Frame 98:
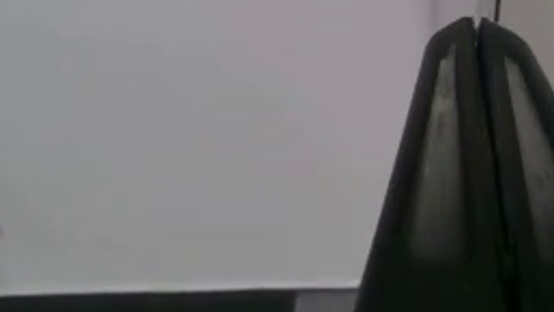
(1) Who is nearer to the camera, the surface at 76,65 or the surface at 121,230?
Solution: It looks like the surface at 76,65 is nearer.
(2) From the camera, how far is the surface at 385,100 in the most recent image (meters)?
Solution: Somewhere near 0.644 m.
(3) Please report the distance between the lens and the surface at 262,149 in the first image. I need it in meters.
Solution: The depth is 0.707 m.
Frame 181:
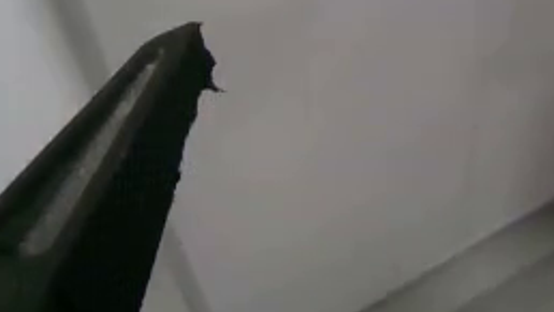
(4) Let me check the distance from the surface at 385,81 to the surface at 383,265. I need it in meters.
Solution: The distance is about 0.188 m.
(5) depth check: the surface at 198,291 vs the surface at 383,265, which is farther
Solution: The surface at 383,265 is deeper.
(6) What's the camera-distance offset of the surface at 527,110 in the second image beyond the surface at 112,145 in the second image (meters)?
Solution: The surface at 527,110 in the second image sits 0.368 m further back.
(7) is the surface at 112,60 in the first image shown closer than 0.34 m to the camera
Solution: no
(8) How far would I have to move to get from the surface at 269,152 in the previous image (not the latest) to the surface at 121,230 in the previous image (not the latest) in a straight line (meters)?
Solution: Somewhere around 0.206 m.
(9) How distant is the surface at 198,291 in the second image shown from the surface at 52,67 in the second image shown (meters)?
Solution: It's about 0.179 m.
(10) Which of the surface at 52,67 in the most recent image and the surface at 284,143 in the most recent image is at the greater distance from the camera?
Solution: Probably the surface at 284,143 in the most recent image.
